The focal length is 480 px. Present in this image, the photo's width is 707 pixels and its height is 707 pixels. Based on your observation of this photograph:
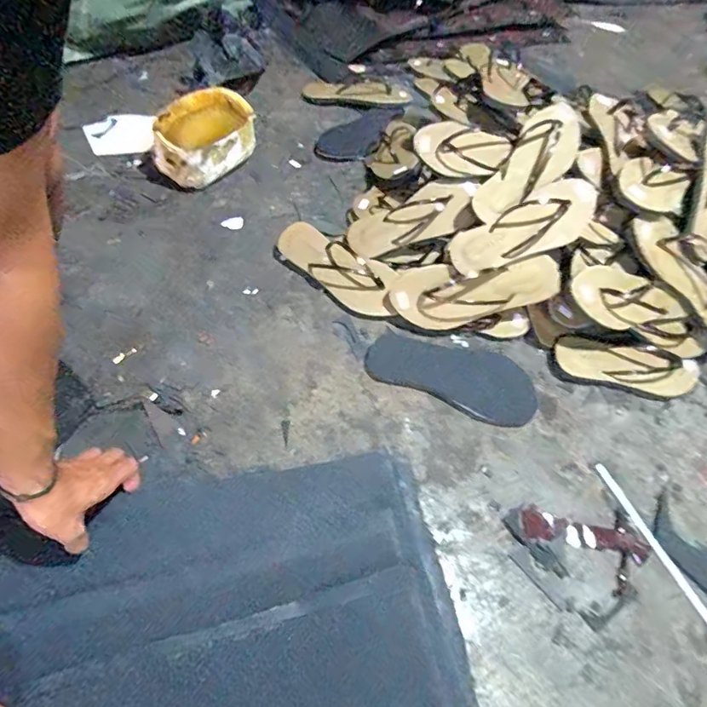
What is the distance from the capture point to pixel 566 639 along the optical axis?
545mm

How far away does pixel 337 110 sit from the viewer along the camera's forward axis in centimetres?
108.2

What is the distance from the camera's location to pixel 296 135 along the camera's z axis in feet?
3.401

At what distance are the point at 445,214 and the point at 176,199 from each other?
481mm

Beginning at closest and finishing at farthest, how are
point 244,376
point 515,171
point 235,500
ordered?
1. point 235,500
2. point 244,376
3. point 515,171

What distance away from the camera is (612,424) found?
2.327 ft

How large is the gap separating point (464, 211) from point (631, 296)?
0.279 metres

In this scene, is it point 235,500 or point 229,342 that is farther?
point 229,342

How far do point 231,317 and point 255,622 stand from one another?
42.0cm

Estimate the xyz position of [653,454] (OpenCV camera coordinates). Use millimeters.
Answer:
(434, 146, 691)

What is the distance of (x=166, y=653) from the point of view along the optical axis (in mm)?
499

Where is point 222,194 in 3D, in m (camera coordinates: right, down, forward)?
(-0.243, -0.295, 0.889)

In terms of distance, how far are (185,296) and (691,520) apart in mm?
786

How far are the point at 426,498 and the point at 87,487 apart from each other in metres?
0.389

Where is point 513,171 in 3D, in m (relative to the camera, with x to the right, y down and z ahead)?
(0.255, -0.290, 0.763)

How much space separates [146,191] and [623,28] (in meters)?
1.544

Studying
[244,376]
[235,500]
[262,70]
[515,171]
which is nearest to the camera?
[235,500]

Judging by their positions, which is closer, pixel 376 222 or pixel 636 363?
pixel 636 363

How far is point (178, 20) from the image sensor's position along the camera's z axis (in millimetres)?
1033

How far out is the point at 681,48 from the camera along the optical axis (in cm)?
150.0

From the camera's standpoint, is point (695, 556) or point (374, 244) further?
point (374, 244)

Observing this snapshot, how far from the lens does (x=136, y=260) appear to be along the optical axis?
2.567 feet

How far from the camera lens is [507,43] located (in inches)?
56.32
